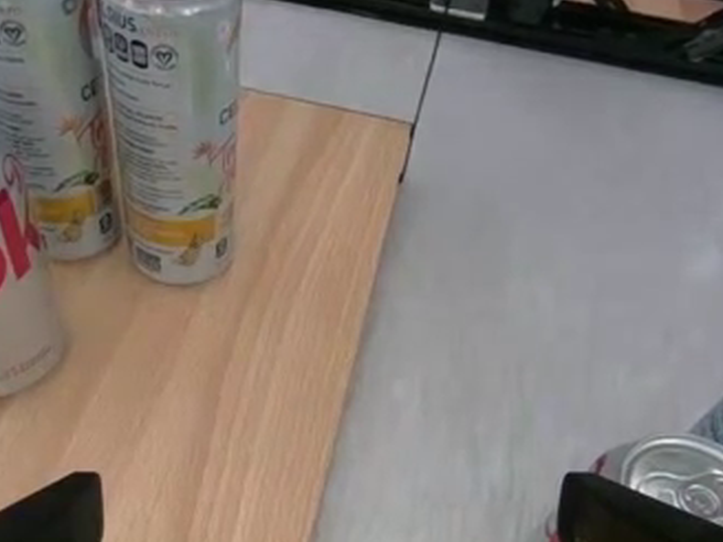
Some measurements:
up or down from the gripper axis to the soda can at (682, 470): Down
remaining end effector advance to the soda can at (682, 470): 12.5 centimetres
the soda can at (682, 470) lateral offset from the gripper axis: Right: 13.7 centimetres
